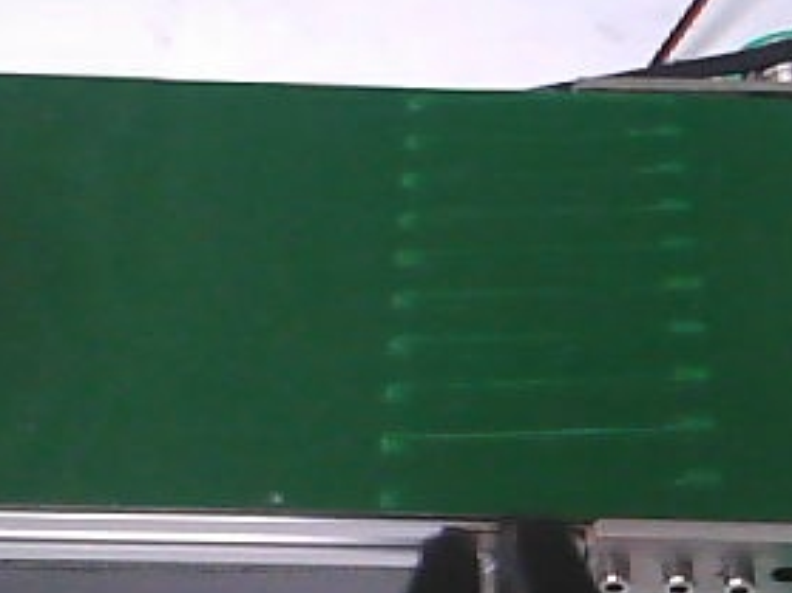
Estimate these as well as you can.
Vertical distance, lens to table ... 340 mm
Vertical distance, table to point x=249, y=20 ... 0 mm
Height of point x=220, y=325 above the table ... 66 mm
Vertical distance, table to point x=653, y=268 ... 67 mm
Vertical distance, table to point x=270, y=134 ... 67 mm
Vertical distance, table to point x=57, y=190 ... 66 mm
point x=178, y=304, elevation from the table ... 66 mm
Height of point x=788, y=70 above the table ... 68 mm
